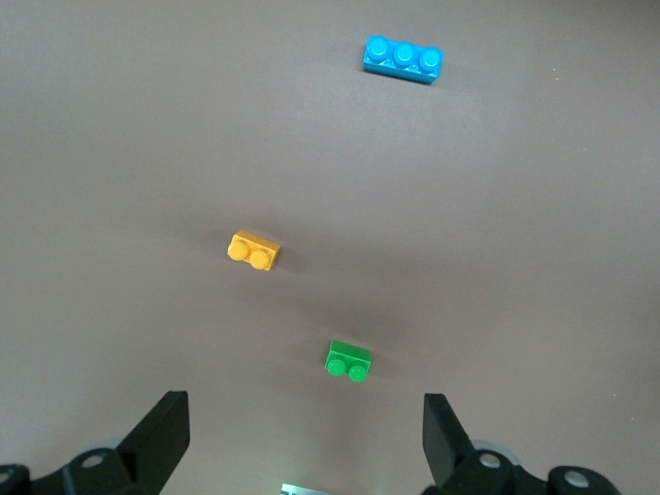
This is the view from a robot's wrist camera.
(1) If the robot picked up the green brick at [349, 360] and carried it over to the yellow block at [249, 248], would it move up or down in the image?
Solution: up
(2) Horizontally in the image, which side of the gripper is the green brick at [349, 360] on?
Solution: right
(3) If the gripper moves right, does it get farther from the yellow block at [249, 248]? True or false?
Solution: true
(4) I need the image direction: is the blue brick at [399, 59] up or down from the yellow block at [249, 248] in this shot?
Solution: up
(5) Quick one: left or right to line the gripper up with the blue brick at [399, 59]?
Solution: right
